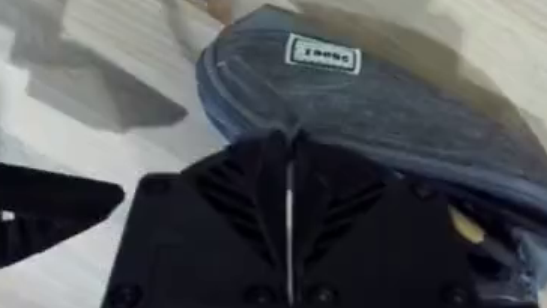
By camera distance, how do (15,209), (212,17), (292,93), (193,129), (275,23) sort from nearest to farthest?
(15,209) < (292,93) < (275,23) < (212,17) < (193,129)

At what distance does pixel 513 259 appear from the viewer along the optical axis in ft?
1.037

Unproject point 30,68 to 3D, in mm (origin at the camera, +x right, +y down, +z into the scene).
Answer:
(-147, -52, 333)

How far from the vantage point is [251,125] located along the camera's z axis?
0.801 feet

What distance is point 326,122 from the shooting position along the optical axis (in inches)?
9.12

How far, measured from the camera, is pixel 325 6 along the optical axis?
0.297m

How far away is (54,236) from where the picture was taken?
235mm

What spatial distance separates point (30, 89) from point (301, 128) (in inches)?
7.74

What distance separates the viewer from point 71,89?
33.7 centimetres

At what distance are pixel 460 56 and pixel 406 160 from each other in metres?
0.104

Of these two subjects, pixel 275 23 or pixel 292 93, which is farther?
pixel 275 23

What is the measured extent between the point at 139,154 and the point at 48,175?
11.7 cm

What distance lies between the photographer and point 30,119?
0.349 m

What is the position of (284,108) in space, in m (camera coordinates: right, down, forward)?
(0.005, -0.020, 0.237)

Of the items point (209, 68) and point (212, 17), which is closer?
point (209, 68)

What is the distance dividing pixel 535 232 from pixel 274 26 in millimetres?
185

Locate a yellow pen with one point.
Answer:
(468,233)

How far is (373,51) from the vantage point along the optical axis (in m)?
0.305
